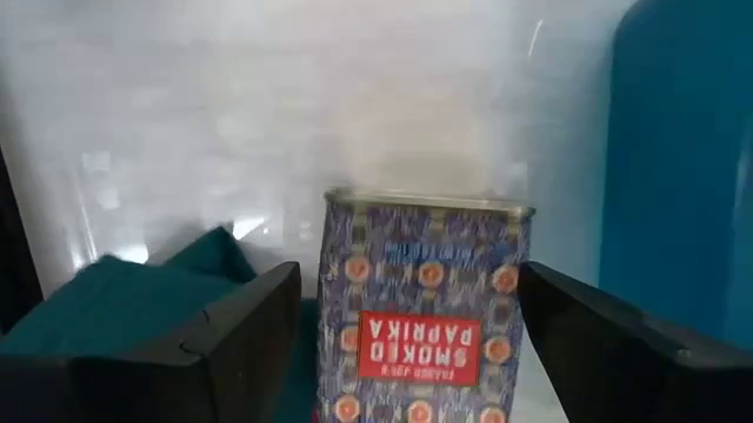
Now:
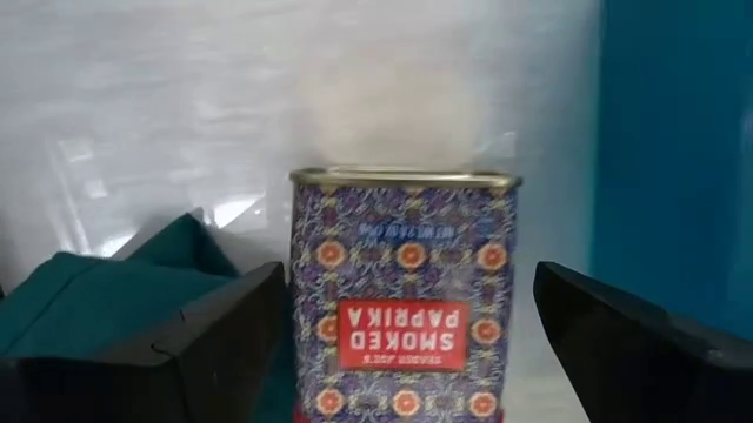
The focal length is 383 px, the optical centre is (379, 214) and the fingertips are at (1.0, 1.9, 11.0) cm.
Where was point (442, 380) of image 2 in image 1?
[454, 394]
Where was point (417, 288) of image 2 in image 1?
[435, 305]
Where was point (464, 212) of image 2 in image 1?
[481, 236]
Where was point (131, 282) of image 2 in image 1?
[167, 287]
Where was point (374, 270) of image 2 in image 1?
[396, 286]
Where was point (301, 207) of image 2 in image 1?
[333, 224]
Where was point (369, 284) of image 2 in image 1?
[391, 299]
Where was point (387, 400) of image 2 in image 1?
[402, 411]
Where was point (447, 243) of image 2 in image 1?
[465, 265]
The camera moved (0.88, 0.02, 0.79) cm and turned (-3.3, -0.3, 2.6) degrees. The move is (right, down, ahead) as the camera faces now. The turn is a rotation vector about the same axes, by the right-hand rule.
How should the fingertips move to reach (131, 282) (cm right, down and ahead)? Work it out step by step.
Same point in image 1: (167, 287)
Lens distortion: small
Corrected for the turn = (167, 287) rotated by (3.3, 0.3, -2.6) degrees = (175, 274)
Parallax in x = 175 - 131 = 44 px
Pixels from centre = 175 - 379 = -204 px
Depth = (focal length × move right - pixels from centre × move ahead) / parallax = (383 × 0.88 - (-204) × 0.79) / 44 = (337.04 - (-161.16)) / 44 = 498.2 / 44 = 11.3 cm
Right of the camera = (x - centre x) × depth / focal length = (131 - 379) × 11.3 / 383 = -7.3 cm
Down from the camera = (y - centre y) × depth / focal length = (282 - 214) × 11.3 / 383 = 2.0 cm
Offset = (right, down, depth) - fingertips = (-7.3, 2.0, 11.3) - (1.0, 1.9, 11.0) = (-8.3, 0.1, 0.3) cm
Is that point where the fingertips would close? no
